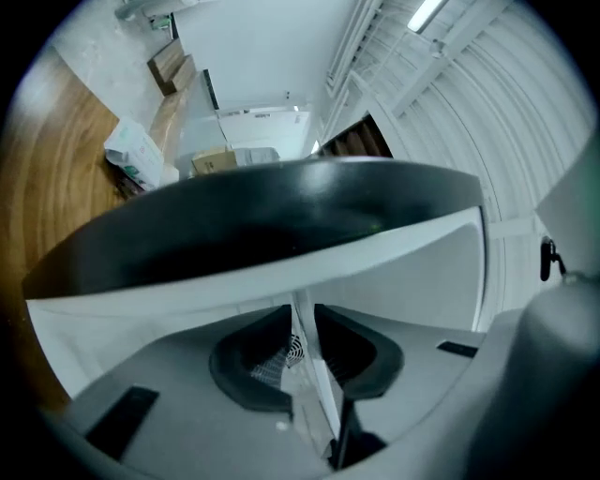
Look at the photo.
Which is farther away in this picture, the spot at (246, 112) or the spot at (225, 163)? Answer in a sentence. -> The spot at (246, 112) is more distant.
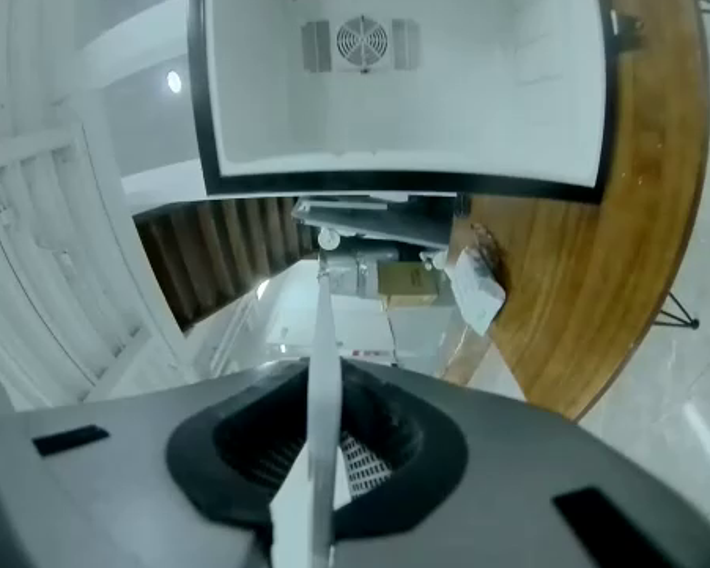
Which is farther away in this picture, the spot at (202, 364) or the spot at (307, 189)? Answer in a sentence. -> The spot at (202, 364) is more distant.
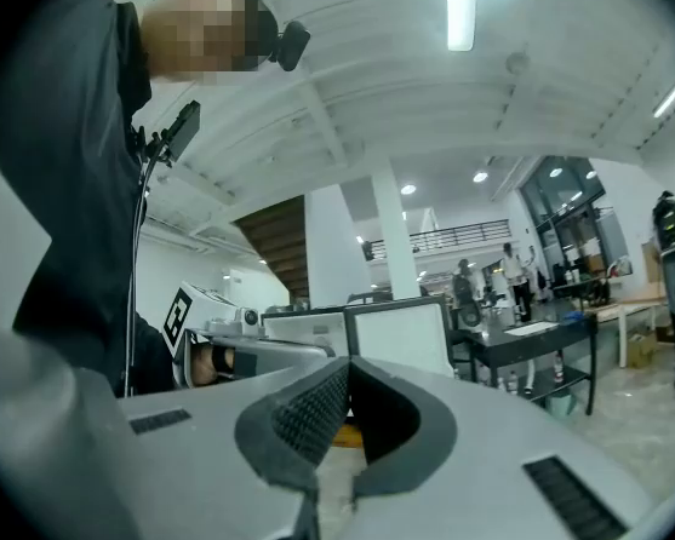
Which is farther away in this picture, the spot at (393, 216) or the spot at (495, 350)? Answer in a sentence. -> The spot at (393, 216) is more distant.
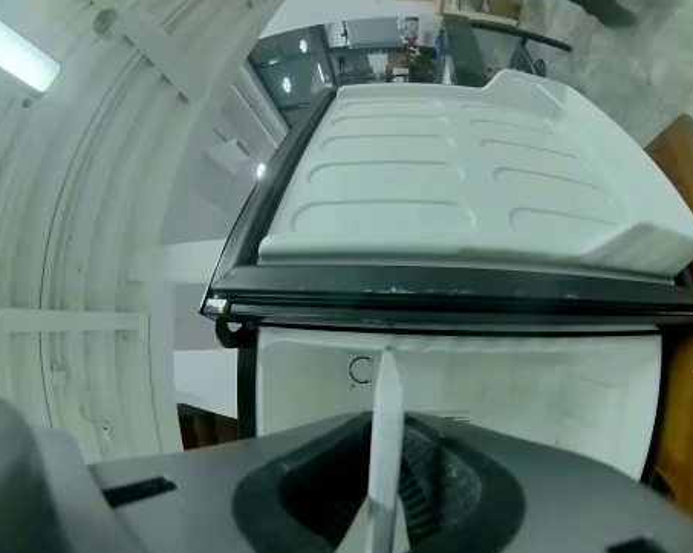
Which is farther away in this picture, the spot at (501, 318) or the spot at (507, 119)? Answer in a sentence. -> The spot at (507, 119) is more distant.
